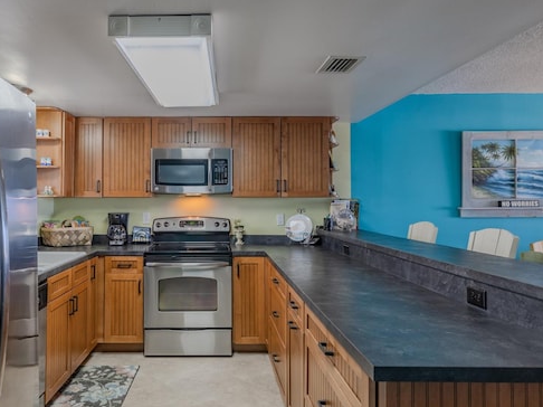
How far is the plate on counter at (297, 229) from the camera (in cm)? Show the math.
Edge pixels: (299, 213), (299, 242)
Real size: about 29.7 cm
Size in the image = 242 - 213 = 29 px
Focal length: about 400 px
Depth = focal length * real size / size in the image = 400 * 29.7 / 29 = 409.7 cm
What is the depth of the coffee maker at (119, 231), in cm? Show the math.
Edge pixels: (118, 212), (117, 245)
Real size: about 33.7 cm
Size in the image = sqrt((118 - 117)^2 + (245 - 212)^2) = 33 px
Depth = focal length * real size / size in the image = 400 * 33.7 / 33 = 408.5 cm
